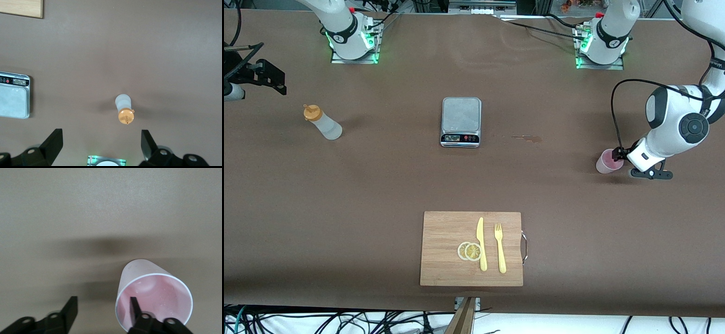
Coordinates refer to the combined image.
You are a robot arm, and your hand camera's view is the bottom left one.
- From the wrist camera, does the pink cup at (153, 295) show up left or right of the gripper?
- I'm going with right.
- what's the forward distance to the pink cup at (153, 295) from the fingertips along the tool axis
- 3.2cm from the fingertips.
